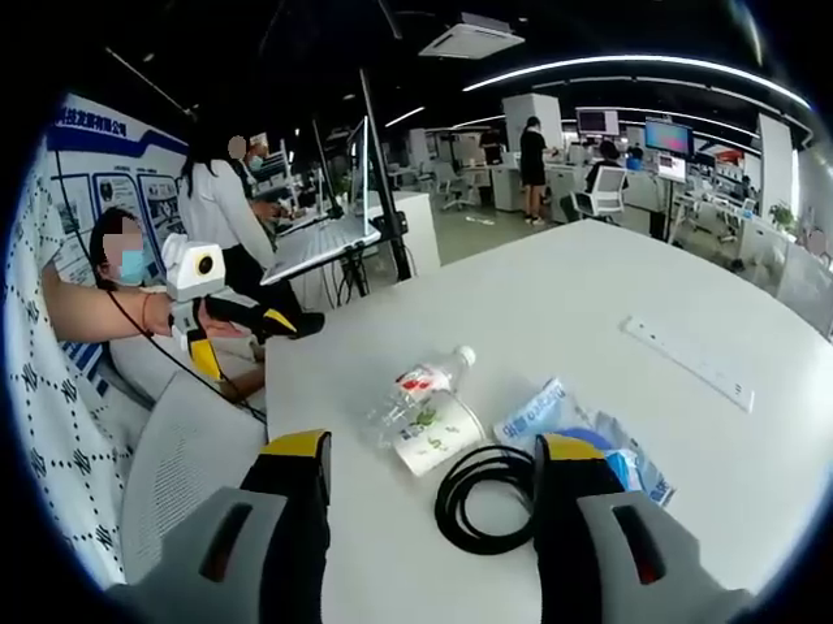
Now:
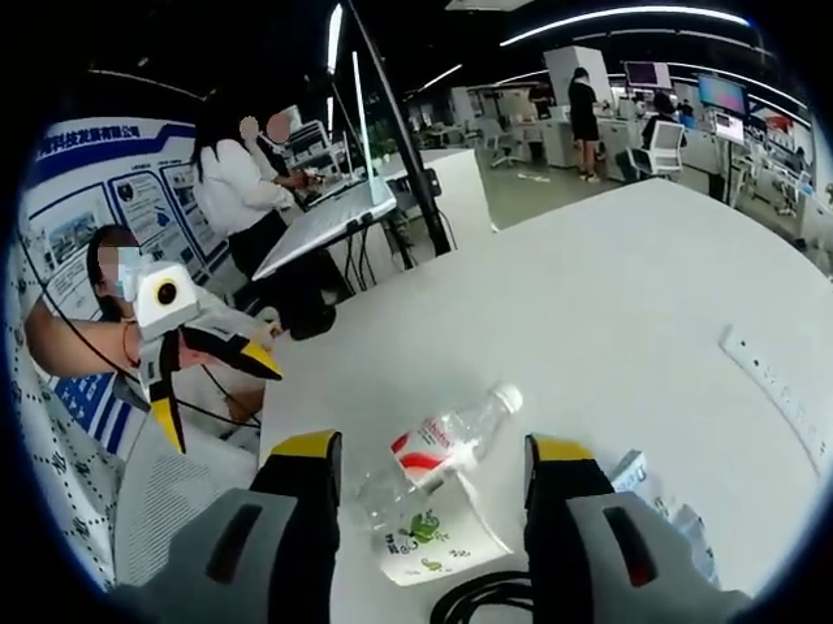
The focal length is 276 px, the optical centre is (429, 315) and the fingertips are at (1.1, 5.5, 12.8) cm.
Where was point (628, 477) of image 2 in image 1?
[548, 393]
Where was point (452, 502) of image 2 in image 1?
[442, 399]
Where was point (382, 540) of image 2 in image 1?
[396, 434]
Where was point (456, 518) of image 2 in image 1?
[446, 406]
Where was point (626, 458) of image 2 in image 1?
[547, 382]
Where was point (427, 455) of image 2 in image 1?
[420, 381]
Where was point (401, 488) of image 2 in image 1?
[405, 405]
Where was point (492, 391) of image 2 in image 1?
[456, 351]
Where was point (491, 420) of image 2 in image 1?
[456, 366]
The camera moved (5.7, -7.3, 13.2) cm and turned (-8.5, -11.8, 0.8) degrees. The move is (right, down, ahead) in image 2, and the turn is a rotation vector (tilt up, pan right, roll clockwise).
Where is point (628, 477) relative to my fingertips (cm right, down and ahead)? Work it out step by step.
Same point in image 1: (548, 393)
Lens distortion: too large to triangulate
Estimated depth ~ 13.6 cm
Right of the camera ~ 14.5 cm
Down from the camera ~ 11.9 cm
Offset = (right, down, depth) - fingertips = (14.5, 11.9, 13.6) - (1.1, 5.5, 12.8) = (13.4, 6.4, 0.8) cm
Between the fingers? no
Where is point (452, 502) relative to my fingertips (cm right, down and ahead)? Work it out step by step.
Same point in image 1: (442, 399)
Lens distortion: too large to triangulate
Estimated depth ~ 14.5 cm
Right of the camera ~ 1.4 cm
Down from the camera ~ 11.8 cm
Offset = (right, down, depth) - fingertips = (1.4, 11.8, 14.5) - (1.1, 5.5, 12.8) = (0.3, 6.3, 1.7) cm
Between the fingers? no
